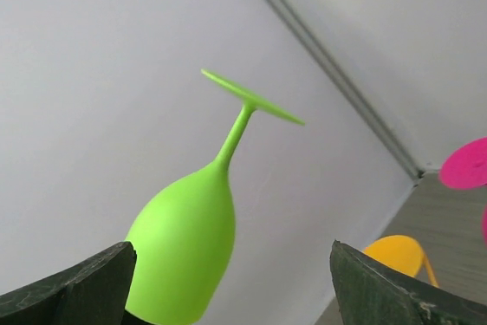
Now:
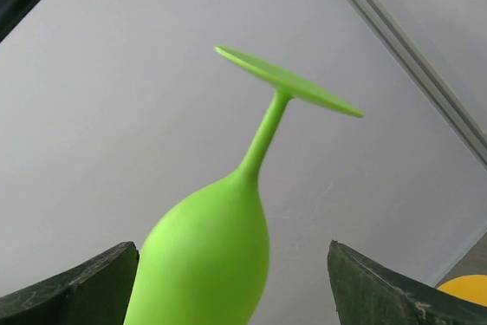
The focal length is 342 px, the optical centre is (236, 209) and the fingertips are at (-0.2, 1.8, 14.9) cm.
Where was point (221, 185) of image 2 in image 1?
[199, 176]
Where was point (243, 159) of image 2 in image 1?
[218, 154]
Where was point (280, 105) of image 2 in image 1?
[246, 114]
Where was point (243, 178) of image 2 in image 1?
[218, 169]
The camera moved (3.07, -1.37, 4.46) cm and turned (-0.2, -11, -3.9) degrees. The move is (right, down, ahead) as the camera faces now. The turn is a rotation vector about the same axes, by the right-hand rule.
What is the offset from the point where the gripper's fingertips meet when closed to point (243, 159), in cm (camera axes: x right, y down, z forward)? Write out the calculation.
Match in image 1: (218, 154)
Lens distortion: small
Without the rotation = (218, 154) rotated by (0.2, 11, 3.9) degrees = (288, 153)
Disparity in x = 288 - 243 = 45 px
Pixels from centre = 288 - 236 = 52 px
Depth = (focal length * move right - pixels from centre * move ahead) / disparity = (342 * 3.07 - 52 * 4.46) / 45 = (1049.94 - 231.92) / 45 = 818.02 / 45 = 18.2 cm
Right of the camera = (x - centre x) * depth / focal length = (243 - 236) * 18.2 / 342 = 0.4 cm
Down from the camera = (y - centre y) * depth / focal length = (159 - 209) * 18.2 / 342 = -2.7 cm
Offset = (right, down, depth) - fingertips = (0.4, -2.7, 18.2) - (-0.2, 1.8, 14.9) = (0.6, -4.5, 3.3) cm
Between the fingers? no
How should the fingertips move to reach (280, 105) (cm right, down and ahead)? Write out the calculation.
Match in image 1: (246, 114)
Lens distortion: small
Without the rotation = (246, 114) rotated by (0.2, 11, 3.9) degrees = (320, 113)
Disparity in x = 320 - 280 = 40 px
Pixels from centre = 320 - 236 = 84 px
Depth = (focal length * move right - pixels from centre * move ahead) / disparity = (342 * 3.07 - 84 * 4.46) / 40 = (1049.94 - 374.64) / 40 = 675.3 / 40 = 16.9 cm
Right of the camera = (x - centre x) * depth / focal length = (280 - 236) * 16.9 / 342 = 2.2 cm
Down from the camera = (y - centre y) * depth / focal length = (105 - 209) * 16.9 / 342 = -5.1 cm
Offset = (right, down, depth) - fingertips = (2.2, -5.1, 16.9) - (-0.2, 1.8, 14.9) = (2.4, -6.9, 2.0) cm
Between the fingers? no
